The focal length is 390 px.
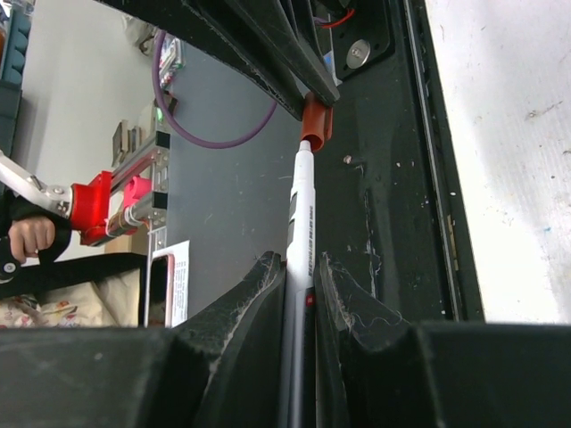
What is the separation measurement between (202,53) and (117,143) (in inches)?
73.66

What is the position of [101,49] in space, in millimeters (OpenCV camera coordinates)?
(-1216, -1090, 2609)

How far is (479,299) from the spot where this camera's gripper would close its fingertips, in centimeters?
18.3

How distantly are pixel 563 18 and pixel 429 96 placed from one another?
0.342 feet

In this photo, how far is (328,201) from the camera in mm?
395

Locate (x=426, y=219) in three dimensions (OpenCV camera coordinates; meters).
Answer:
(0.115, 0.005, 0.309)

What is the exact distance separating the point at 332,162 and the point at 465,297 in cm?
18.6

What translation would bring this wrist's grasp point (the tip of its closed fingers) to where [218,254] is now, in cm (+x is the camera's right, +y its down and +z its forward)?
(-9.9, 3.9, 40.3)

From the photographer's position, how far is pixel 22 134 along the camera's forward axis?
86.53 inches

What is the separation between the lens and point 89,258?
989 mm

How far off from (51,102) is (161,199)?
6.810 ft

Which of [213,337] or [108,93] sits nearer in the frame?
[213,337]

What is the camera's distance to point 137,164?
2.752ft

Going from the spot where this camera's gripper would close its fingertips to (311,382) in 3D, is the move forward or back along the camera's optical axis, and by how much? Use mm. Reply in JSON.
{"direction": "back", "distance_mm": 50}

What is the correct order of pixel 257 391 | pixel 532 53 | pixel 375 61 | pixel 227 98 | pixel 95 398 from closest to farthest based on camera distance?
pixel 95 398
pixel 257 391
pixel 532 53
pixel 375 61
pixel 227 98

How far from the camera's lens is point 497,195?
26.6cm

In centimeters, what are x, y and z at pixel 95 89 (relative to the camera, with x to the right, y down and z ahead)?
(-120.3, -78.8, 250.2)

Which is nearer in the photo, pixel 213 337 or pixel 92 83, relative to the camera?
pixel 213 337

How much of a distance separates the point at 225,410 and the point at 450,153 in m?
0.295

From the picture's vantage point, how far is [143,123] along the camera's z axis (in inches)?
99.42

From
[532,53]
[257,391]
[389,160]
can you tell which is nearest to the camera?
[257,391]

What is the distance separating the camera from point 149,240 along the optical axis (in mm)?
762

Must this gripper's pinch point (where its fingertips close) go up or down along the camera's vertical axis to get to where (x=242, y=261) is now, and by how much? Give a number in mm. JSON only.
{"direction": "down", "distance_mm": 43}

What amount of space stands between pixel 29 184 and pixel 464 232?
933 mm

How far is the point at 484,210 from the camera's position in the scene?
0.893 ft

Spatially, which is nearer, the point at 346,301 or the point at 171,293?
the point at 346,301

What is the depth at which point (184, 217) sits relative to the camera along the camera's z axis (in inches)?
25.77
